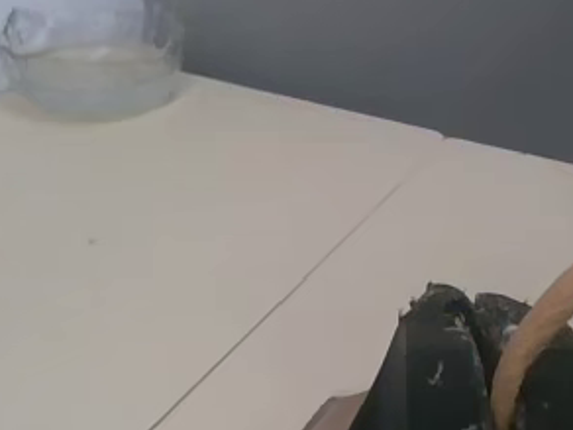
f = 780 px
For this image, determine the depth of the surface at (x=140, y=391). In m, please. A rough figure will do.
0.39
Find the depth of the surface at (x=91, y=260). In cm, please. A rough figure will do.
49
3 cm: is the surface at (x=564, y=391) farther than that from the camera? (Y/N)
Y
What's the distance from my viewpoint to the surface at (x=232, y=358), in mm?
404
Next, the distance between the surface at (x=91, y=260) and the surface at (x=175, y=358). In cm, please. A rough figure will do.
11
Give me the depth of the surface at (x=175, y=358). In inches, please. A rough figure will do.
16
